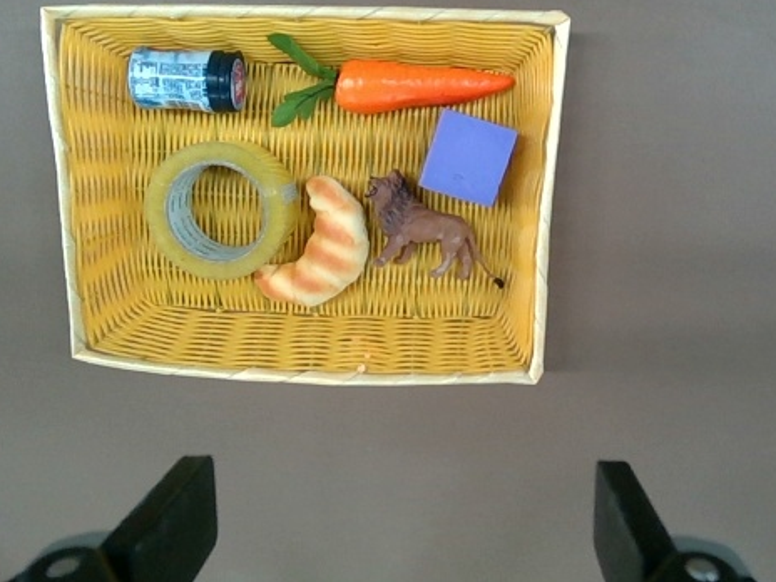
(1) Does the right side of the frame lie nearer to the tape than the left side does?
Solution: no
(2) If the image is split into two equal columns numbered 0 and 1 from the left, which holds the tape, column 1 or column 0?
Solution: column 0
